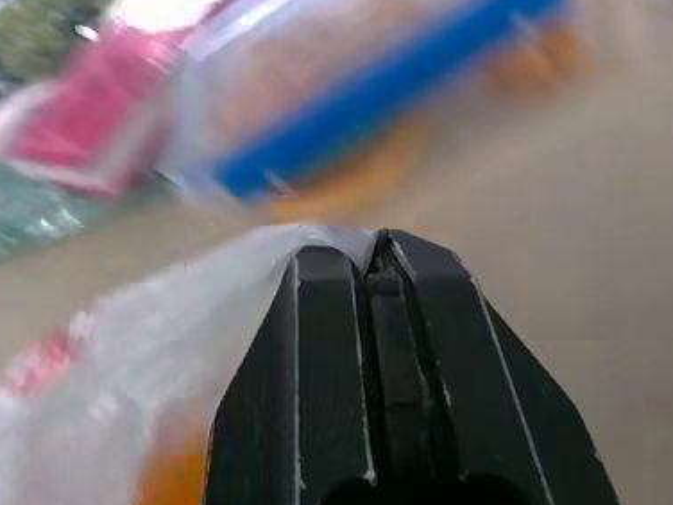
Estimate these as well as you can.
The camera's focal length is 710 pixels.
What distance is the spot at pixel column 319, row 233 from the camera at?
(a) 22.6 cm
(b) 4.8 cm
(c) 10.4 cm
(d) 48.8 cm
(c) 10.4 cm
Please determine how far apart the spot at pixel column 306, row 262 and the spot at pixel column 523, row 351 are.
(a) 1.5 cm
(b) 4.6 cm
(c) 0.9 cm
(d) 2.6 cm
(d) 2.6 cm
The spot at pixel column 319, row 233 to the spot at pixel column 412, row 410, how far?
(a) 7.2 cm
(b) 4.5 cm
(b) 4.5 cm
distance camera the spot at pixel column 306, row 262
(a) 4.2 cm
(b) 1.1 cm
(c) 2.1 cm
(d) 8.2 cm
(d) 8.2 cm
